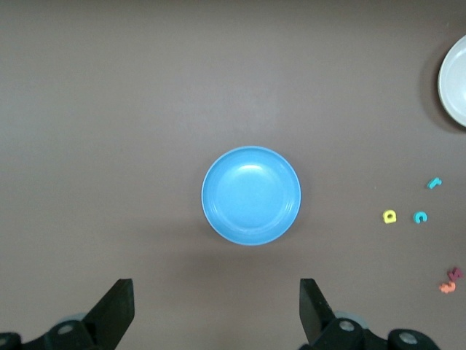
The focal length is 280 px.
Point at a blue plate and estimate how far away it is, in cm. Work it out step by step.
Pixel: (251, 189)
Edge pixels: (202, 195), (300, 195)
Size in the image = 300 − 202 = 98 px
Physical size ≈ 19.5 cm
Distance from the camera = focal length × physical size ÷ size in the image = 280 × 19.5 ÷ 98 = 55.7 cm
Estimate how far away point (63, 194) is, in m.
0.58
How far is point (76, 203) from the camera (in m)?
0.58
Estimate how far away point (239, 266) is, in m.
0.59
